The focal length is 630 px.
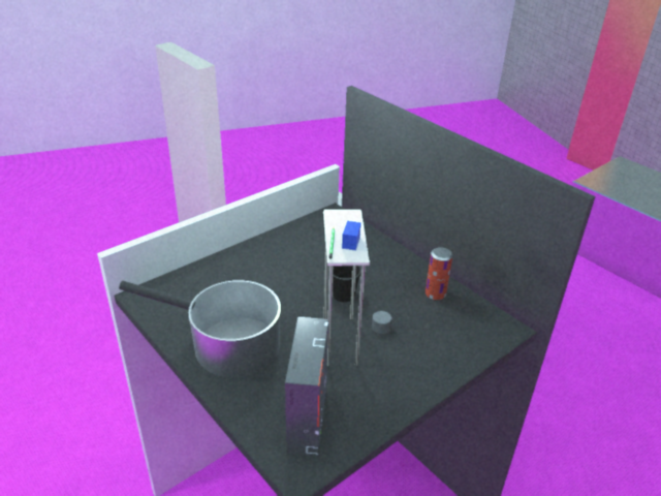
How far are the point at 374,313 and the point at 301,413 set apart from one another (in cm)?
42.3

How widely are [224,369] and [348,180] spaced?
2.681 ft

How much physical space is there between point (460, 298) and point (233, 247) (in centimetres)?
63.9

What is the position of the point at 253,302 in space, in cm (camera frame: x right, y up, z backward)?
(-18.3, -12.9, -149.9)

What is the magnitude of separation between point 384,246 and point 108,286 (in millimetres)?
751

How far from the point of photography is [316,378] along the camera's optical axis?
1.11 m

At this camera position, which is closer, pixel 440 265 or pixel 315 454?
pixel 315 454

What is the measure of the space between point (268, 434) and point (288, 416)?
128mm

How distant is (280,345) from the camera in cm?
146.4

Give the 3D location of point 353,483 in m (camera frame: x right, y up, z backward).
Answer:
(0.080, -0.806, -2.160)

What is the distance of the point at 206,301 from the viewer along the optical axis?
1456mm

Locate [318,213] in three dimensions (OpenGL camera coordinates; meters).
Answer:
(-0.036, 0.106, -1.934)

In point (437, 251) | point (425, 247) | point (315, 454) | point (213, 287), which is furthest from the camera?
point (425, 247)

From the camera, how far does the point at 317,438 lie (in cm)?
118.7

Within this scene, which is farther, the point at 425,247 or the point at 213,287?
the point at 425,247

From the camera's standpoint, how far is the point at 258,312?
1.51m

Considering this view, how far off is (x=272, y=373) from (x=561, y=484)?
1331mm

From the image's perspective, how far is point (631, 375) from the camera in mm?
2604

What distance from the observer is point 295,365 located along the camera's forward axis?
3.741 feet

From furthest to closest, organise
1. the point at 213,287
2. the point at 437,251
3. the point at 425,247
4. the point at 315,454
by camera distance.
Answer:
the point at 425,247 > the point at 437,251 > the point at 213,287 > the point at 315,454

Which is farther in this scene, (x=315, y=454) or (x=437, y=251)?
(x=437, y=251)

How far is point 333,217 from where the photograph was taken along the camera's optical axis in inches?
53.50

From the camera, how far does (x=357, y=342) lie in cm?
137.9
